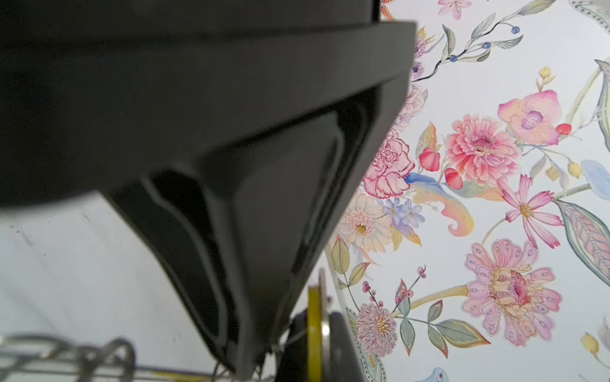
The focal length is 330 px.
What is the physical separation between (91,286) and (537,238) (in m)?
0.612

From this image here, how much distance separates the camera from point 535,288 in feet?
1.755

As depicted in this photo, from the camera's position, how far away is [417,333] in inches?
25.55

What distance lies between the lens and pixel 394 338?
67.4 cm

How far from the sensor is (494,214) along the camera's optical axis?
0.563m

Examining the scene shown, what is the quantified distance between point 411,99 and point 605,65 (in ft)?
0.973

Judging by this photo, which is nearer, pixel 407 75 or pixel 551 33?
pixel 407 75

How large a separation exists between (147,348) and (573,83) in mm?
673

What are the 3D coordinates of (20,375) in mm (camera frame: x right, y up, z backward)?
(-234, -139, -302)

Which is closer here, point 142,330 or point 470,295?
point 142,330

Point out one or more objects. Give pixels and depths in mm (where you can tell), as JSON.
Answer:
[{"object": "keyring", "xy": [9, 376]}, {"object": "yellow tag", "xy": [314, 342], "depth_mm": 81}]

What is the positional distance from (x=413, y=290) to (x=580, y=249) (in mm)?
276

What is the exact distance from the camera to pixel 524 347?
0.548 metres

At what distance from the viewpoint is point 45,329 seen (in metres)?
0.322

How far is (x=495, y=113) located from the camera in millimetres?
551

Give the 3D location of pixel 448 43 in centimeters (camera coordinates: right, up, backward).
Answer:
(27.5, 26.3, -58.8)

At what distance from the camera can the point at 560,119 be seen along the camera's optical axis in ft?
1.633

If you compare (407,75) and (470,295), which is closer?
(407,75)
